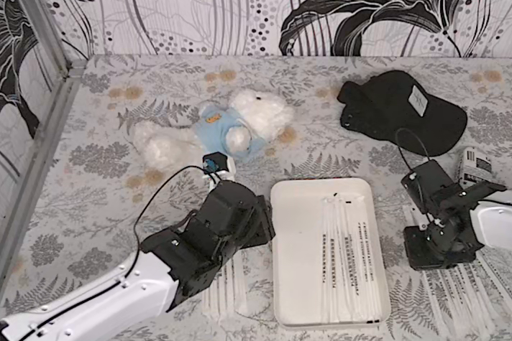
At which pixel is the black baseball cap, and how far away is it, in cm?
(393, 107), 107.4 cm
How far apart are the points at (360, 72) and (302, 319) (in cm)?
58.8
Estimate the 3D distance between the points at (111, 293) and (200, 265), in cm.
11.1
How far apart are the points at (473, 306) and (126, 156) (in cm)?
70.9
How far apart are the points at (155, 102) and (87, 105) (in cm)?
15.2
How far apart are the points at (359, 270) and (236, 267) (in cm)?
21.5
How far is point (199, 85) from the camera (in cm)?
120.3
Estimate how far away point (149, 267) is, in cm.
57.9
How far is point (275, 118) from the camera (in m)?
1.017
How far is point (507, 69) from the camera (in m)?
1.231
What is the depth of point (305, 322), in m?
0.852
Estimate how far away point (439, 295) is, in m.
0.884
